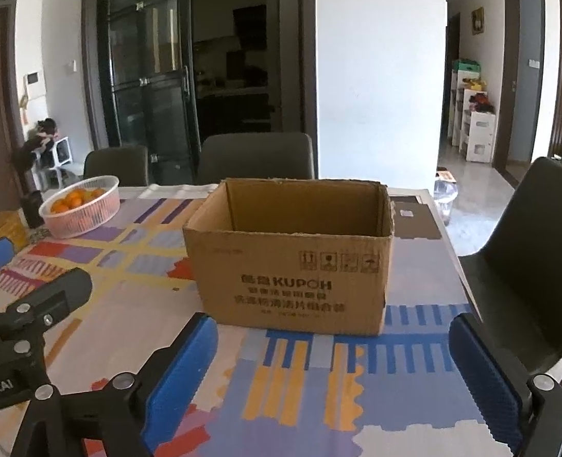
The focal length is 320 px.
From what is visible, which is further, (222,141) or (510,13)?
(510,13)

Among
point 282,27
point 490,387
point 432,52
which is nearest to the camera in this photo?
point 490,387

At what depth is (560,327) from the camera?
469 millimetres

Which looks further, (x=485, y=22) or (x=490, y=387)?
(x=485, y=22)

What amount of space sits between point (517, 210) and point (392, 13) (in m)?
1.040

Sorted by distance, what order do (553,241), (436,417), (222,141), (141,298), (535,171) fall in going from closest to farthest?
(436,417) < (141,298) < (553,241) < (535,171) < (222,141)

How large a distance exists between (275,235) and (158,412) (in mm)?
251

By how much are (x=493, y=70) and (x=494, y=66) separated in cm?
6.1

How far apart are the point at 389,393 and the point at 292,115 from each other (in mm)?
1547

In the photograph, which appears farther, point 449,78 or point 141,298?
point 449,78

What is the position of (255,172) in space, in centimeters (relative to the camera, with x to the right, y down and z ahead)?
(-7.9, -16.7, 95.4)

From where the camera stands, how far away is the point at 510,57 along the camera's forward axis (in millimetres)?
2352

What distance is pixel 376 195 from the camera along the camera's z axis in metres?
0.421

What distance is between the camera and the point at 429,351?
336mm

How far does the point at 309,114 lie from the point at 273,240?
1.276 metres

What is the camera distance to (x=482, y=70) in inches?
118.13

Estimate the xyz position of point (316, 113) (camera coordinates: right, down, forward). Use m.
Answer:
(0.159, -0.553, 1.449)

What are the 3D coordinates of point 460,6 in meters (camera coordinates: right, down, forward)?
(2.547, -3.402, 3.345)

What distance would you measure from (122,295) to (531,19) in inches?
146.61

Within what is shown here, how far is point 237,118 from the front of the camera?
3171mm

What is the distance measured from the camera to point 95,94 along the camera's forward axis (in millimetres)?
1762

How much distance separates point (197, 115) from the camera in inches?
69.16

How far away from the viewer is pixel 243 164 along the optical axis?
0.962 metres
